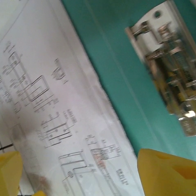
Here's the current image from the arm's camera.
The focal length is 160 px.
What offset, measured in the gripper's frame, separates the fingertips from the metal clip at (169, 73)?
1. 7 centimeters to the left, 3 centimeters down and 5 centimeters forward 2. 7 centimeters to the right, 3 centimeters up and 5 centimeters forward 3. 7 centimeters to the right, 3 centimeters down and 5 centimeters forward 4. 7 centimeters to the left, 3 centimeters up and 5 centimeters forward
Answer:
2
